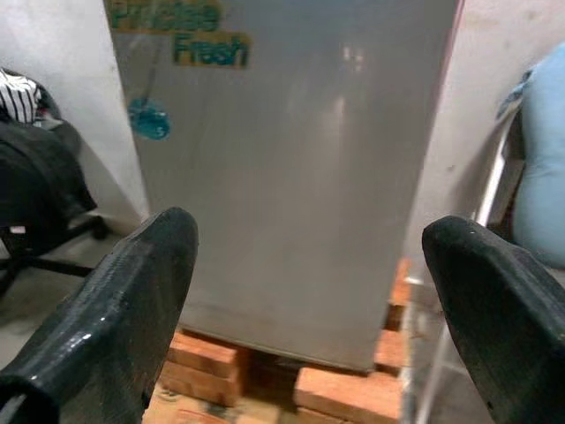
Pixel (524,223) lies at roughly 0.706 metres from the camera.
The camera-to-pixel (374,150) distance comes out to 0.472 metres.
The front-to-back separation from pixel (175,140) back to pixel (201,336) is 0.260 metres.
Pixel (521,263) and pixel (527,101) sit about 0.781 metres from each other.
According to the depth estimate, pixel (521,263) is 0.070 metres from the camera.
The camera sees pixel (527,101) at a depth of 0.688 metres.
